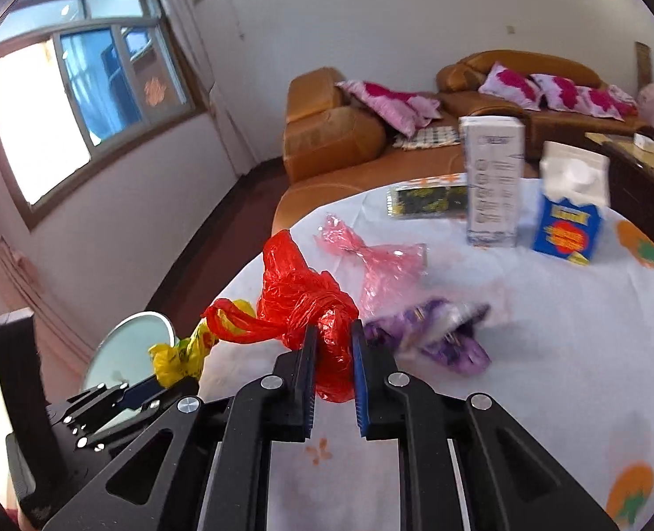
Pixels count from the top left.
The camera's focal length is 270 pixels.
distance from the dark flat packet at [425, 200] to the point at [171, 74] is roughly 245.6 cm
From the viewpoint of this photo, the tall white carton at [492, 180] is 20.6 cm away.
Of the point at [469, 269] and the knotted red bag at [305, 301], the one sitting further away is the point at [469, 269].
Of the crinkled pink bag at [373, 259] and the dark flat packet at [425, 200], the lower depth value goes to the crinkled pink bag.
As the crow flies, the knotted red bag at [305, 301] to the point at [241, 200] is 238.6 cm.
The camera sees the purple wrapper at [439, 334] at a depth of 16.4 cm.
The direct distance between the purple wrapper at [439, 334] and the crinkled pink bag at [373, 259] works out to 9.5 cm.
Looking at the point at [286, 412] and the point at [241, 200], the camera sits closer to the point at [286, 412].
